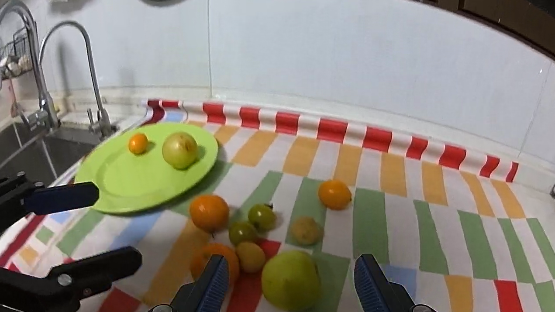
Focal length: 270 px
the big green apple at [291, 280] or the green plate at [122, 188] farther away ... The green plate
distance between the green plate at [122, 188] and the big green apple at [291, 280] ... 26.4 cm
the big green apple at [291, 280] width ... 4.5 cm
